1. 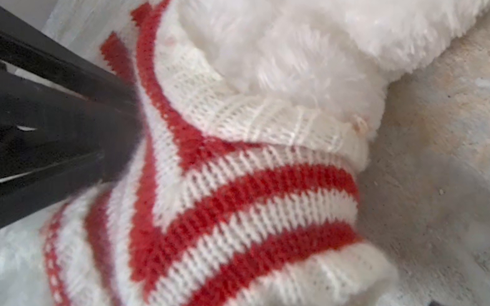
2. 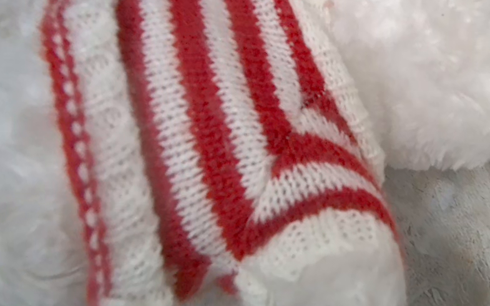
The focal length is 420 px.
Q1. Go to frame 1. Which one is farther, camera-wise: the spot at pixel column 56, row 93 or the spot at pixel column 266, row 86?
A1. the spot at pixel column 56, row 93

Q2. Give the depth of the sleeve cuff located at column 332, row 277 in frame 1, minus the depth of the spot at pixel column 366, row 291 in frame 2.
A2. 21 millimeters

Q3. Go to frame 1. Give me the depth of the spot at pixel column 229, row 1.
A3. 133 millimeters

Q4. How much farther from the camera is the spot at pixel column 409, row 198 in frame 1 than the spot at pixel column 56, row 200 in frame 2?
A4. 33 millimeters

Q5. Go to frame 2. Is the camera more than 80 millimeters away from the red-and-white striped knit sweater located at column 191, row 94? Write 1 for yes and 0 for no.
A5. 1

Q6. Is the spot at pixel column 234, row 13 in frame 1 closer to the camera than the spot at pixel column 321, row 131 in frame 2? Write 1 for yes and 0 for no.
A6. 0

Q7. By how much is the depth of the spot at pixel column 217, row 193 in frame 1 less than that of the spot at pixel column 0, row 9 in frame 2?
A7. 21 millimeters

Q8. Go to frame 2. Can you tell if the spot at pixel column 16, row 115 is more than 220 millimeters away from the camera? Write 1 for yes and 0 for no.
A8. 0

